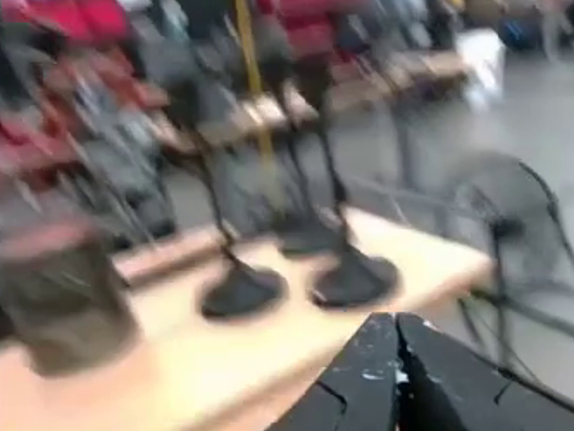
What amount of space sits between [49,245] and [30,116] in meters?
0.09

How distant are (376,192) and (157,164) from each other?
5.519ft

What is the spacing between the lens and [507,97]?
5250 mm

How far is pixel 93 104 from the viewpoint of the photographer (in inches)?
95.48

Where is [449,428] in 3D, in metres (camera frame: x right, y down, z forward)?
(0.019, 0.026, 0.064)

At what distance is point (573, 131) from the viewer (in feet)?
13.75

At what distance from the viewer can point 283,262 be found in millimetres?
473

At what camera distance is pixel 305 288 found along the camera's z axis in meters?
0.42

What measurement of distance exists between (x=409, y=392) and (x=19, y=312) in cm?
34.7

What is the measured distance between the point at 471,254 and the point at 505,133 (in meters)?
4.43

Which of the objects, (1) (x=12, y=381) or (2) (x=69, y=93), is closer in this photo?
(1) (x=12, y=381)

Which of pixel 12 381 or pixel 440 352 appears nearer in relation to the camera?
pixel 440 352

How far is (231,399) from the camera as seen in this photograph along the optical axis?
318mm

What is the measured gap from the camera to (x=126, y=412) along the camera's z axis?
326 millimetres

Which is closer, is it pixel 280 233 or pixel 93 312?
pixel 93 312

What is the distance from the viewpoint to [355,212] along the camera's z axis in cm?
54.5

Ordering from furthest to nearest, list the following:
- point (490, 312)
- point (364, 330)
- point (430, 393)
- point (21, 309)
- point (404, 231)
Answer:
1. point (490, 312)
2. point (404, 231)
3. point (21, 309)
4. point (364, 330)
5. point (430, 393)

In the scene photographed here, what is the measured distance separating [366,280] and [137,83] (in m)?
2.32

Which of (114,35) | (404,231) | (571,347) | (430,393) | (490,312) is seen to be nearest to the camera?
(430,393)

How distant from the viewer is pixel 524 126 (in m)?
4.55

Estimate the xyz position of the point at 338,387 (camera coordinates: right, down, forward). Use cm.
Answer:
(0.7, 2.2, 7.1)

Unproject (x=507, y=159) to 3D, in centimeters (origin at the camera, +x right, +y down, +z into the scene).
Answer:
(89.0, -22.5, 218.2)

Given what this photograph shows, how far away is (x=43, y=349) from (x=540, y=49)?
5663mm
